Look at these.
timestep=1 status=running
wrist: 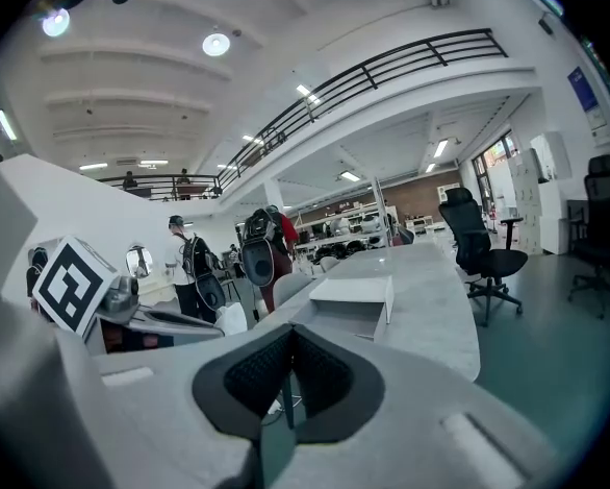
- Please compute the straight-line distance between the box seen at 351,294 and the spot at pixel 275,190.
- The vector from the box seen at 351,294 to the spot at pixel 275,190 has a length of 10.9 feet.
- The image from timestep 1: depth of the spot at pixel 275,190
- The spot at pixel 275,190 has a depth from the camera of 11.1 feet.
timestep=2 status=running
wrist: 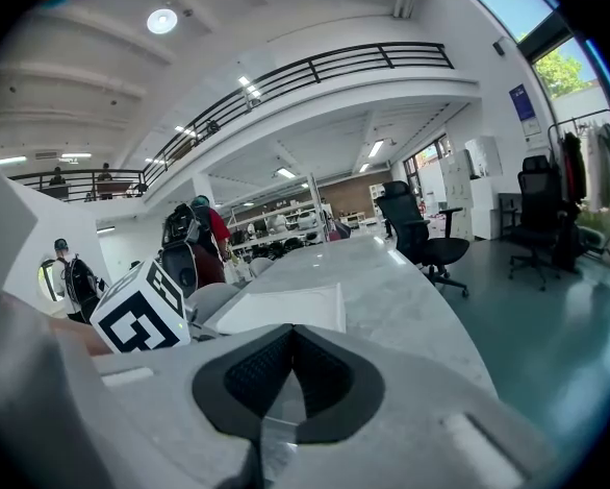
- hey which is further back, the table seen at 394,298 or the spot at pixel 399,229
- Between the table seen at 394,298 and the spot at pixel 399,229, the object deeper in the scene is the spot at pixel 399,229.
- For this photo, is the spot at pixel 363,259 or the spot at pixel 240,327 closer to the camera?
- Of the two, the spot at pixel 363,259 and the spot at pixel 240,327, the one nearest the camera is the spot at pixel 240,327.
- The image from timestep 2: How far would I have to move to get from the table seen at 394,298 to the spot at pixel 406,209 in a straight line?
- From the table seen at 394,298 to the spot at pixel 406,209 it is 4.7 feet.
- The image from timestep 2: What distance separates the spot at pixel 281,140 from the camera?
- The z-distance from the camera to the spot at pixel 281,140 is 9.4 feet.
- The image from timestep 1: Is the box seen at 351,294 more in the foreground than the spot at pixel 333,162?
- Yes.
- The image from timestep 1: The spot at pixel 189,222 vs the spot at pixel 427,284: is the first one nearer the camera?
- No.
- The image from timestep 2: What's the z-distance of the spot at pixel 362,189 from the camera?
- Relative to the camera, the spot at pixel 362,189 sits at a depth of 15.8 feet.
